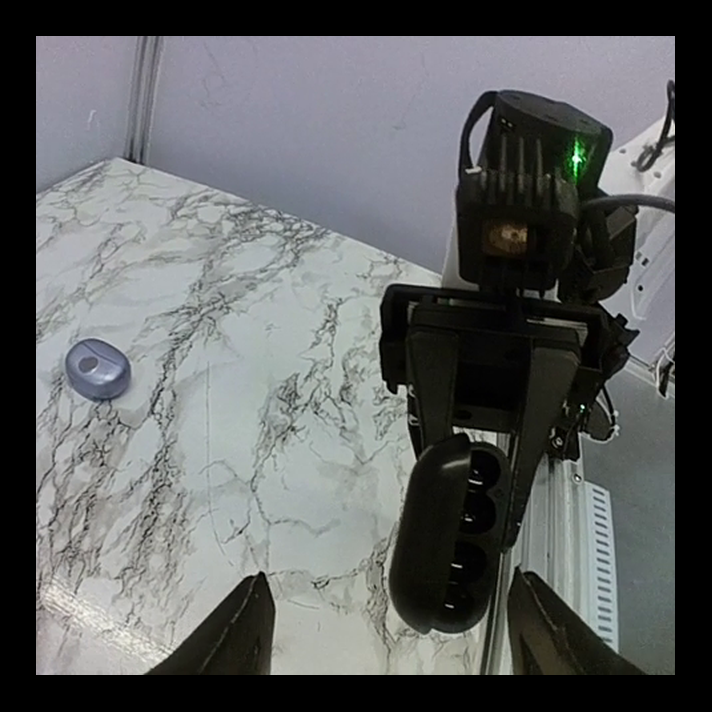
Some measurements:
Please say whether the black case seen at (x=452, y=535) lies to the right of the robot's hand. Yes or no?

yes

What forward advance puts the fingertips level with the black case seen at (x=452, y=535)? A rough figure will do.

about 0.03 m

